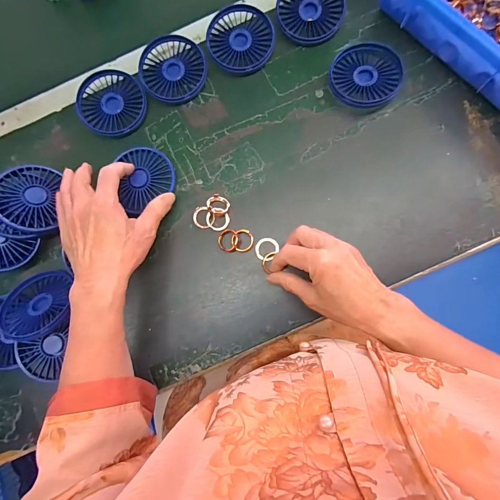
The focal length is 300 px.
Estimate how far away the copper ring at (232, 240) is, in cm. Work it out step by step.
Opposite edges: (227, 228), (227, 252)
Physical size ≈ 2.9 cm
Size in pixels = 252 - 228 = 24 px
Distance = focal length * physical size / size in pixels = 300 * 2.9 / 24 = 36.2 cm
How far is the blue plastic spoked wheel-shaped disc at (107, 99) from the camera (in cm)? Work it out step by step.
Opposite edges: (75, 103), (147, 103)
Physical size ≈ 9.5 cm
Size in pixels = 147 - 75 = 72 px
Distance = focal length * physical size / size in pixels = 300 * 9.5 / 72 = 39.6 cm
